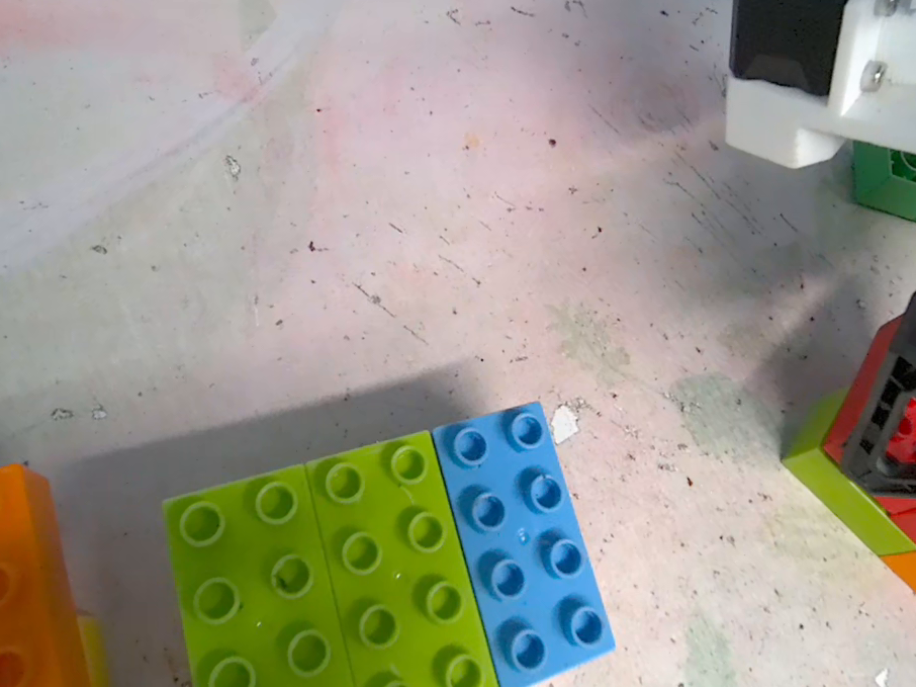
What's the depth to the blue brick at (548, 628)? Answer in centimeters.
16.9 centimeters
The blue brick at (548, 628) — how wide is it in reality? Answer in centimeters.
3.0 centimeters
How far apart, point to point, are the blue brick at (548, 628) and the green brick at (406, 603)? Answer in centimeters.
3.6 centimeters
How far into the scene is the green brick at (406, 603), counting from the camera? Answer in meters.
0.161 meters
